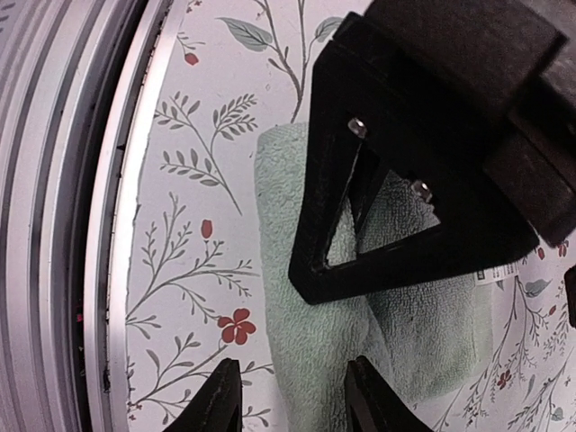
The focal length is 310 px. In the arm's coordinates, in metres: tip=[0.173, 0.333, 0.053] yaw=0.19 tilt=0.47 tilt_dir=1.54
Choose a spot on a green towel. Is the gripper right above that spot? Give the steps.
Green towel: at (425, 335)
Spot straight below the gripper: (288, 354)
Offset right in the picture ~ 0.068 m
Offset up in the picture ~ -0.008 m (measured in the arm's xy plane; from this camera angle, the point appears above the landing spot)
Picture right, in the arm's axes = (cos(yaw), sin(yaw)) = (cos(0.19), sin(0.19)) = (0.982, 0.189)
Picture up, in the arm's axes = (-sin(yaw), cos(yaw)) = (-0.189, 0.982)
Move = offset right * picture right + offset up * picture up = 0.068 * (0.982, 0.189) + (-0.008) * (-0.189, 0.982) = (0.068, 0.005) m
Target = tip + move = (0.173, 0.333) + (0.068, 0.005) = (0.241, 0.338) m
Distance to move = sqrt(0.068**2 + 0.005**2) = 0.068 m
Lined up (within 0.02 m)? 0.068 >= 0.02, so no
